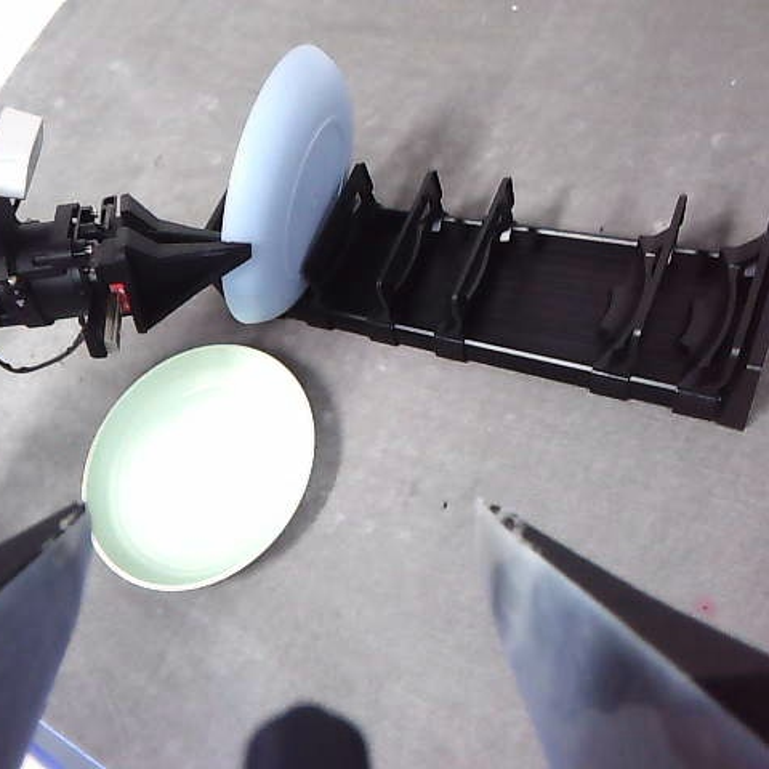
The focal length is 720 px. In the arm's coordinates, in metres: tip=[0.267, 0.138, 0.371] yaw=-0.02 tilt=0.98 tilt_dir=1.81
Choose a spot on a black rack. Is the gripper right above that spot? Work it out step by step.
Black rack: pixel (646, 319)
Spot straight below the gripper: (503, 739)
Offset right in the picture ≈ 0.123 m
Offset up in the picture ≈ 0.221 m
Picture right, in the arm's axes = (cos(yaw), sin(yaw)) = (cos(-0.02), sin(-0.02)) = (1.000, -0.020)
Picture up, in the arm's axes = (-sin(yaw), cos(yaw)) = (0.020, 1.000)
Move = offset right × picture right + offset up × picture up = 0.123 × (1.000, -0.020) + 0.221 × (0.020, 1.000) = (0.127, 0.219) m
New position = tip + move = (0.267, 0.138) + (0.127, 0.219) = (0.394, 0.357) m
Distance to move = √(0.127² + 0.219²) = 0.253 m
Lined up (within 0.02 m)? 0.253 ≥ 0.02, so no
